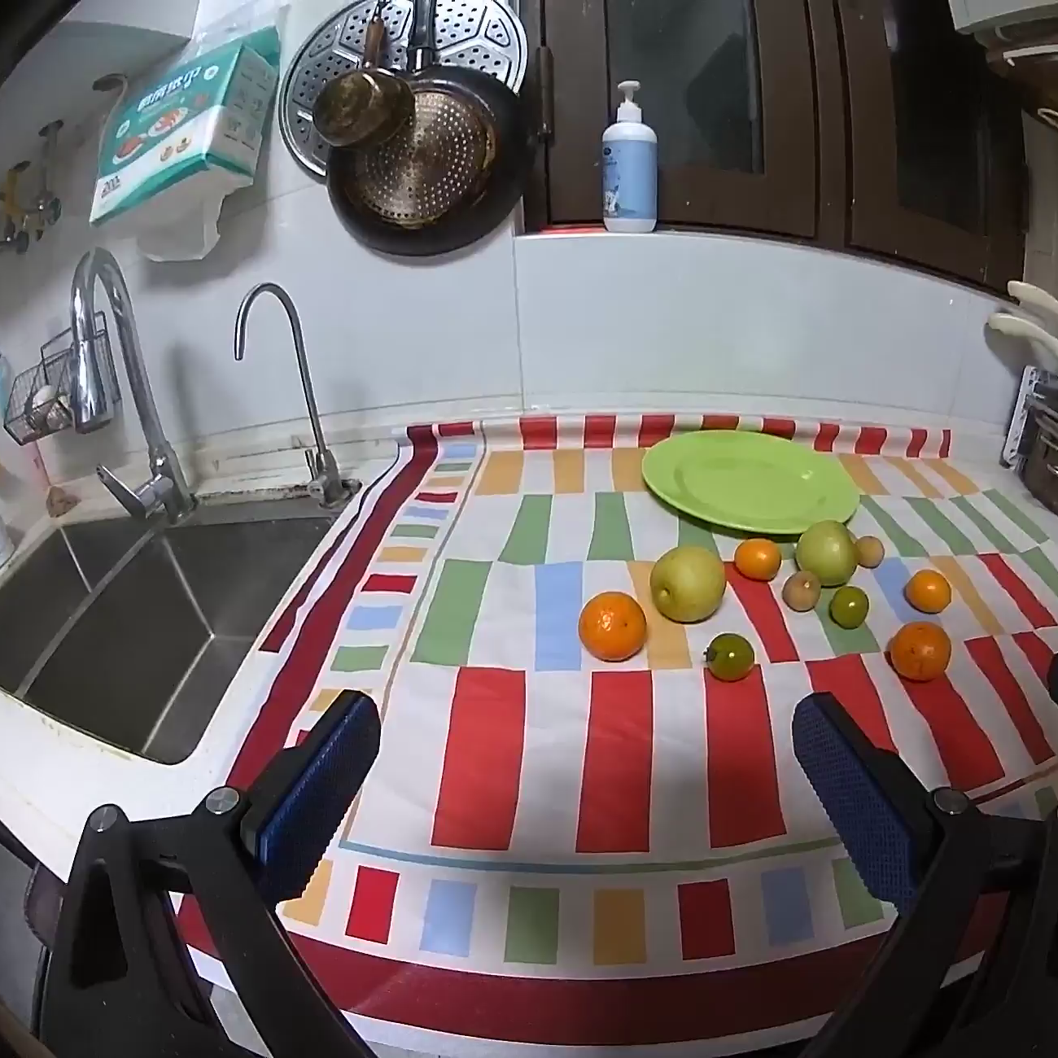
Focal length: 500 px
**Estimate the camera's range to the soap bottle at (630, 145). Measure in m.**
0.39

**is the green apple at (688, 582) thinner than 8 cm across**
yes

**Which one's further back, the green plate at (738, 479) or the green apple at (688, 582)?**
green plate

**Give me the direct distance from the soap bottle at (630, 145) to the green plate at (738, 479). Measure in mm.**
379

